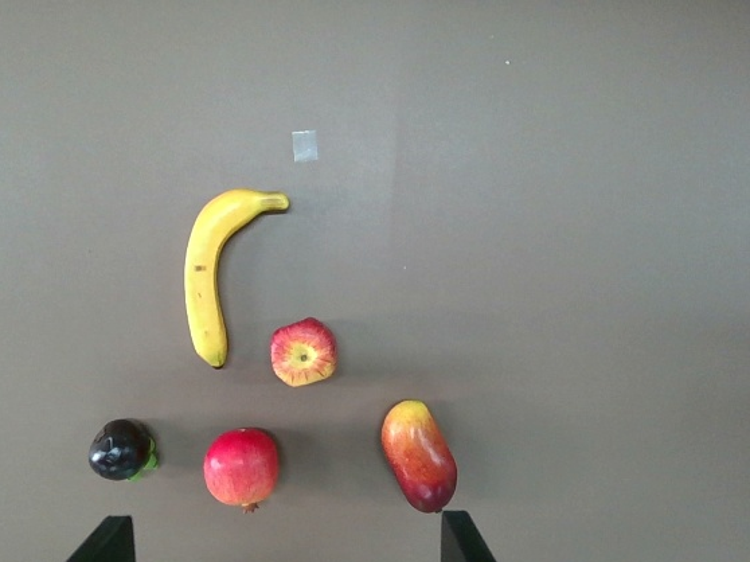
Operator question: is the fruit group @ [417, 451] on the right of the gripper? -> Yes.
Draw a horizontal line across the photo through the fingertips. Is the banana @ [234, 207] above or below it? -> Above.
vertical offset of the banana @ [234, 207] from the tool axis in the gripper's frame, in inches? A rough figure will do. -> Up 6 in.
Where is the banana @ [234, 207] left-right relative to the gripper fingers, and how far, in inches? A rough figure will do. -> Left 3 in.
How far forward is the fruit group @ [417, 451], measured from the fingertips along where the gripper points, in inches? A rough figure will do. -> ~14 in.
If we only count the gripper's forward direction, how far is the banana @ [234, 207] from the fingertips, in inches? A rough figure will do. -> ~14 in.
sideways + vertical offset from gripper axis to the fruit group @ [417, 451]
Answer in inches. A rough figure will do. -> Right 4 in, then down 4 in.
